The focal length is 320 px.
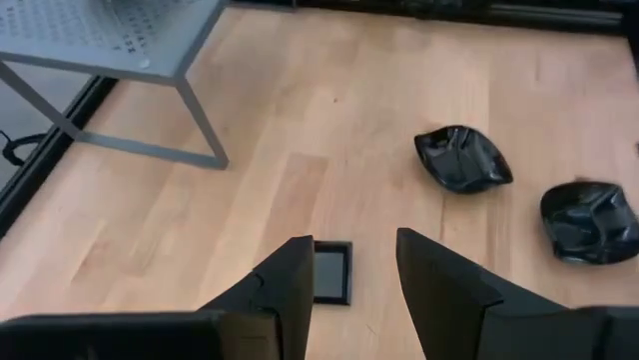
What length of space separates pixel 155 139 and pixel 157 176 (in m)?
0.058

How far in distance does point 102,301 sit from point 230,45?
387mm

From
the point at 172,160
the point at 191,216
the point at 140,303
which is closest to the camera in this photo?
the point at 140,303

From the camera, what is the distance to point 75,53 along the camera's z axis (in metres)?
0.281

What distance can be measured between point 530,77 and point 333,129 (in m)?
0.277

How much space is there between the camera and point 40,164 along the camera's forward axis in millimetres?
396

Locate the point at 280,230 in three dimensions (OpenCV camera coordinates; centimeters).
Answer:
(-4.6, 5.1, 35.2)

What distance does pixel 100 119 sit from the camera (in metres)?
0.446

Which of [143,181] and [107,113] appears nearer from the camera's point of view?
[143,181]

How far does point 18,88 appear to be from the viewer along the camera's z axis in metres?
0.353

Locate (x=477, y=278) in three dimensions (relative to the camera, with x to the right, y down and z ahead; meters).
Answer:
(0.034, 0.021, 0.069)

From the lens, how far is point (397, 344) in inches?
11.49

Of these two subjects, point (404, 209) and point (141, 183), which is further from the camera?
point (141, 183)

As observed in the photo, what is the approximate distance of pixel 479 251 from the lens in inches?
12.83

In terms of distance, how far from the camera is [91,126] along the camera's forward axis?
44.1 cm

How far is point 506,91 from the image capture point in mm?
422

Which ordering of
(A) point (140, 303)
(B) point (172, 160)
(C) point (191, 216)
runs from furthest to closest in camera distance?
(B) point (172, 160) > (C) point (191, 216) > (A) point (140, 303)

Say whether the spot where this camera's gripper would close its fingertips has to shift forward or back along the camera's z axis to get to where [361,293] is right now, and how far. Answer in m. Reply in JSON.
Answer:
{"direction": "forward", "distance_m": 0.205}

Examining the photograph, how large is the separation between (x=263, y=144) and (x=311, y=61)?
0.156 metres

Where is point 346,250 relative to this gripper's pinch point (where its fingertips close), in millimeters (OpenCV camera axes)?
(15, 50, 225)

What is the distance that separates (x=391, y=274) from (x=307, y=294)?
9.96 inches

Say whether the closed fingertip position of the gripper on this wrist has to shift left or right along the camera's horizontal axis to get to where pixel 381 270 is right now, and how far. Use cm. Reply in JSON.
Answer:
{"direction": "right", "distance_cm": 5.0}

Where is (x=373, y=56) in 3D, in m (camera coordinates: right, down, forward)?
(0.075, -0.184, 0.470)

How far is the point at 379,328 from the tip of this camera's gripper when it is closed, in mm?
226

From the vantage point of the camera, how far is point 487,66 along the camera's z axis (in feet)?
1.462

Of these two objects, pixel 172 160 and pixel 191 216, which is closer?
pixel 191 216

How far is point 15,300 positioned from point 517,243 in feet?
1.720
